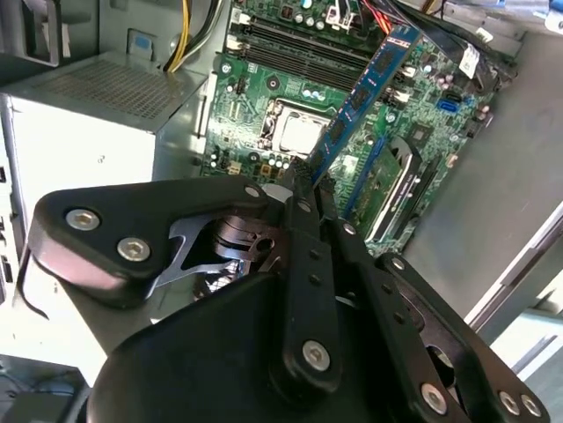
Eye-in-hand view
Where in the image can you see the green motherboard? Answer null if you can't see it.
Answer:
[263, 132]
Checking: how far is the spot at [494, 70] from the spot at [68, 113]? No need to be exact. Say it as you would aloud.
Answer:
twenty-eight centimetres
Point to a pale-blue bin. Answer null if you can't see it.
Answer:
null
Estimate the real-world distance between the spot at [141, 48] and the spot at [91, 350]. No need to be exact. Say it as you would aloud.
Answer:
thirty-one centimetres
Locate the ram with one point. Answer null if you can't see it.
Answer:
[370, 89]
